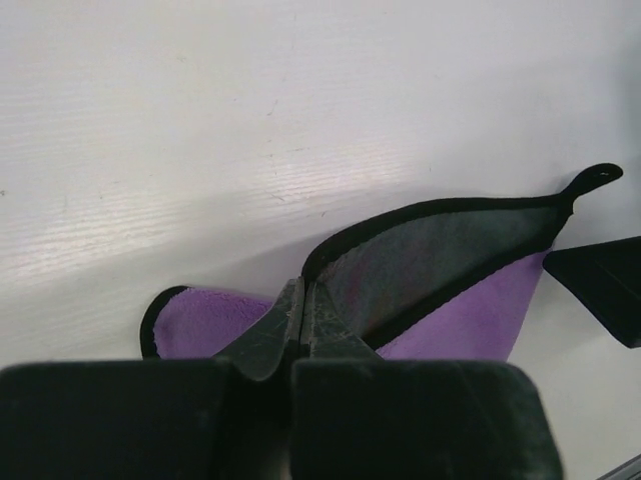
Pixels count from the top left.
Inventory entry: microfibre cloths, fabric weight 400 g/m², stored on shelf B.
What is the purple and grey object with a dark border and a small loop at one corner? It looks like a cleaning cloth or small towel, folded over on itself.
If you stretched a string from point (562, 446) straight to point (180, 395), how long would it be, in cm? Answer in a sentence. The distance separating point (562, 446) and point (180, 395) is roughly 38.3cm.
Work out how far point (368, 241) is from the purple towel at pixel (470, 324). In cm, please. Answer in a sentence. The 3D distance between point (368, 241) and the purple towel at pixel (470, 324) comes to 10.0cm.
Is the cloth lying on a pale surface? Yes, it is.
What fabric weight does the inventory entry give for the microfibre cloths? The entry gives a fabric weight of 400 g/m².
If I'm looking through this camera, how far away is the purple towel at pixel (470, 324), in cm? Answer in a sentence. From the viewpoint of this photo, the purple towel at pixel (470, 324) is 28.0cm away.
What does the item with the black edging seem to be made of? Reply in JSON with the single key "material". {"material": "fabric"}
